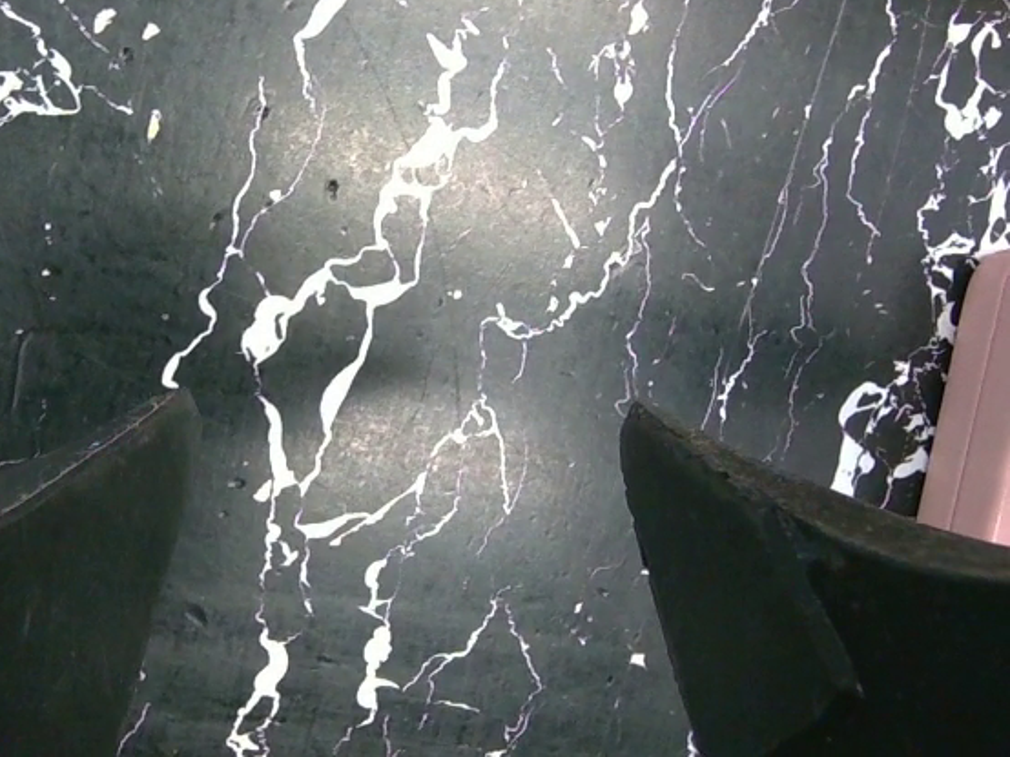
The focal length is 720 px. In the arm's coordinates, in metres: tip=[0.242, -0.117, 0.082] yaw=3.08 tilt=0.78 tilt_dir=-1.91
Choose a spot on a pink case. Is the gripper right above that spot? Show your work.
Pink case: at (967, 478)
Spot straight below the gripper: (350, 359)
Error right in the picture ≈ 0.222 m
Error up in the picture ≈ -0.049 m
Picture right, in the arm's axes = (cos(yaw), sin(yaw)) = (cos(3.08), sin(3.08)) = (-0.998, 0.062)
Picture up, in the arm's axes = (-sin(yaw), cos(yaw)) = (-0.062, -0.998)
Move = error right · picture right + error up · picture up = 0.222 · (-0.998, 0.062) + (-0.049) · (-0.062, -0.998) = (-0.219, 0.063) m
New position = tip + move = (0.242, -0.117) + (-0.219, 0.063) = (0.023, -0.054) m
Distance to move = √((-0.219)² + 0.063²) = 0.228 m
Lined up (within 0.02 m)? 0.228 ≥ 0.02, so no
